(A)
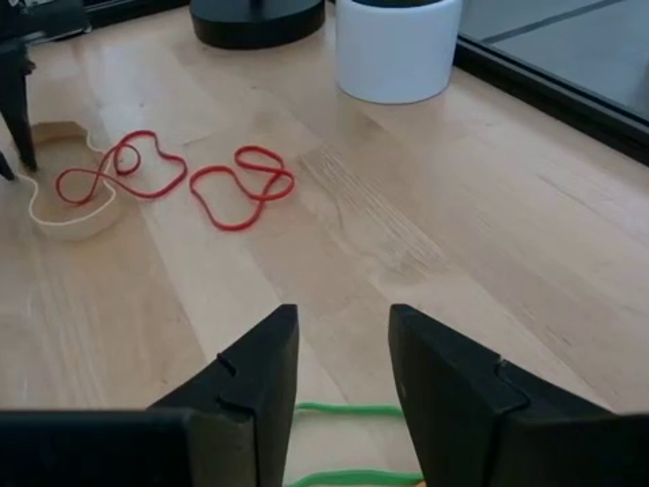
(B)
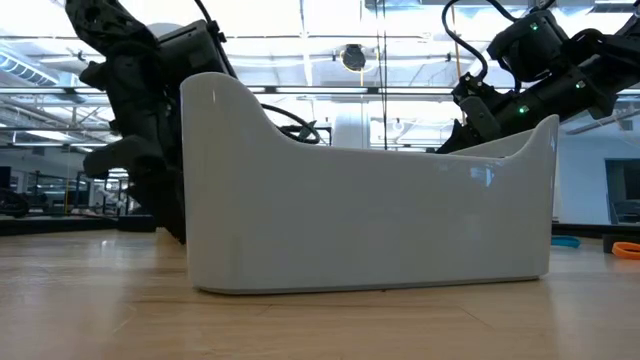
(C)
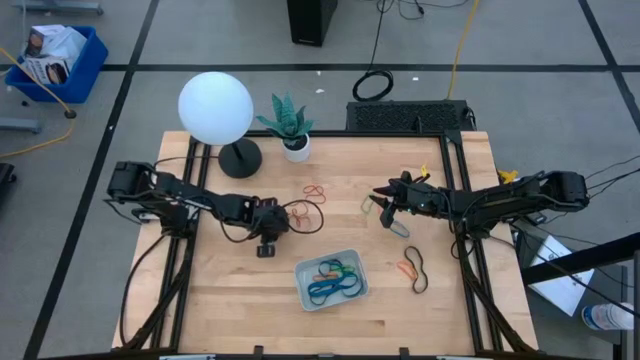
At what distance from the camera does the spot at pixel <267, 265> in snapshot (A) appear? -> 0.249 metres
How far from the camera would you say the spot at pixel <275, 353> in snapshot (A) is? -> 0.076 metres
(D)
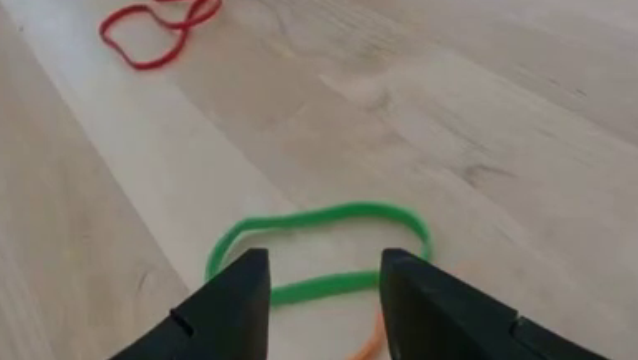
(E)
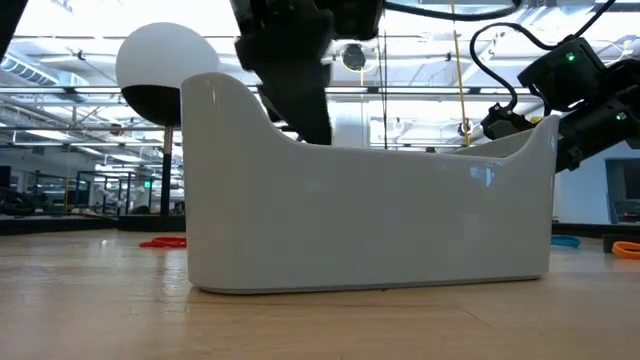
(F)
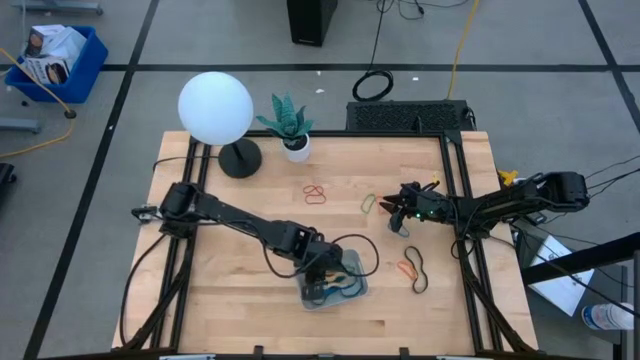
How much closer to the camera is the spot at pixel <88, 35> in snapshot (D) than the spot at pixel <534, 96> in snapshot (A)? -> 0.051 metres
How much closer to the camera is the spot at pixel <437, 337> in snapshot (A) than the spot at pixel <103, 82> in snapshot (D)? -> 0.179 metres
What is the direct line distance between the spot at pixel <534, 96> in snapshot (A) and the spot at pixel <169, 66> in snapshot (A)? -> 0.336 metres
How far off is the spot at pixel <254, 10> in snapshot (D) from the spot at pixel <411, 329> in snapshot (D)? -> 0.225 metres
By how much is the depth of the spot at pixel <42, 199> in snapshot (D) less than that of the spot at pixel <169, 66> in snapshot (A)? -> 0.214 metres
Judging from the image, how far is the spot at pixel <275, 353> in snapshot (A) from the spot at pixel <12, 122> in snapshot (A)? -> 0.318 metres
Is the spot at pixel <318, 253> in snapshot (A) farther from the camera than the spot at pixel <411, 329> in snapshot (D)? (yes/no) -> yes
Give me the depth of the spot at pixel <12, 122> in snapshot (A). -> 0.292 metres
